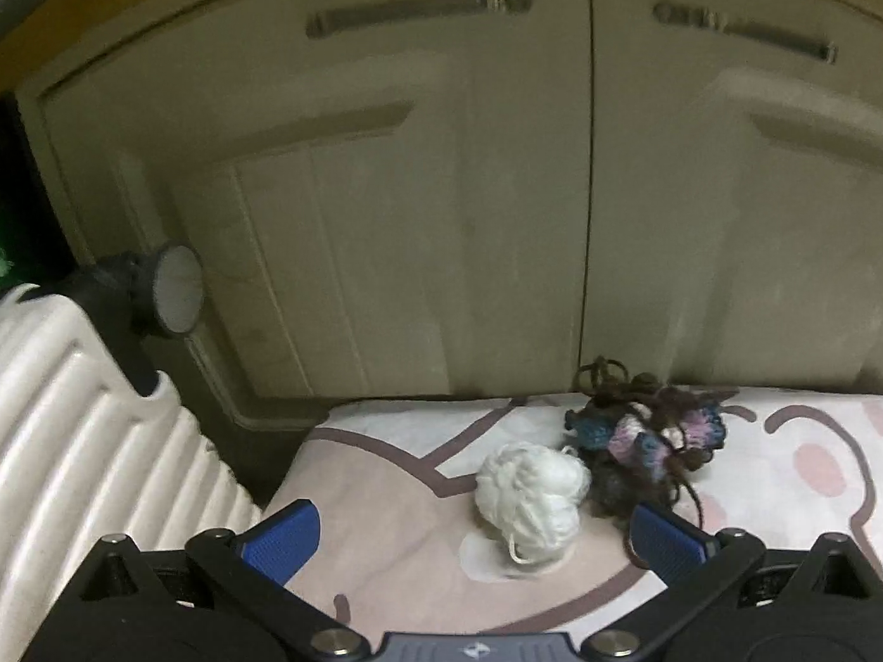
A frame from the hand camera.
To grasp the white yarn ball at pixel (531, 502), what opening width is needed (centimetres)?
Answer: 6.0 cm
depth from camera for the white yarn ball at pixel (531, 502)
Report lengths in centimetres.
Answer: 23.4 cm
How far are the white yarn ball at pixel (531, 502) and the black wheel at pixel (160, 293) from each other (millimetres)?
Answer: 215 mm
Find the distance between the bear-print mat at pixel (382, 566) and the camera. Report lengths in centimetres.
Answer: 25.5 cm
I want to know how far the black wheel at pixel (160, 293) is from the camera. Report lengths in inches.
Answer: 7.5 in
